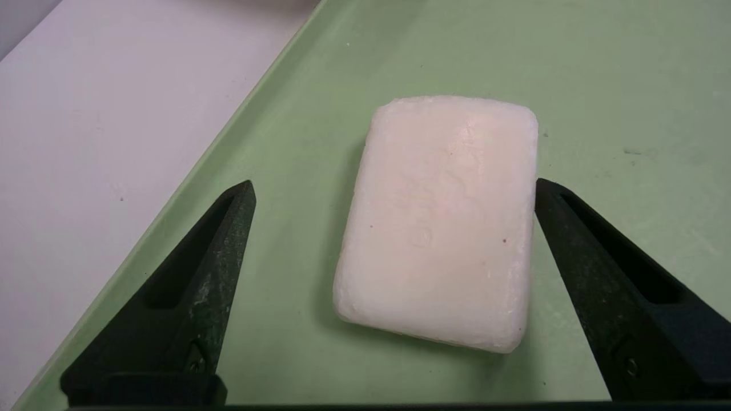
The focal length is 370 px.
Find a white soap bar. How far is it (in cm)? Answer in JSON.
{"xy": [432, 275], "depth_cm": 10.9}
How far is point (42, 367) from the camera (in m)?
0.15
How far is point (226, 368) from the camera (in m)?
0.14
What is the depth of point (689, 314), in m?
0.07
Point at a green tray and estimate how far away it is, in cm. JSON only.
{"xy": [615, 66], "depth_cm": 16.3}
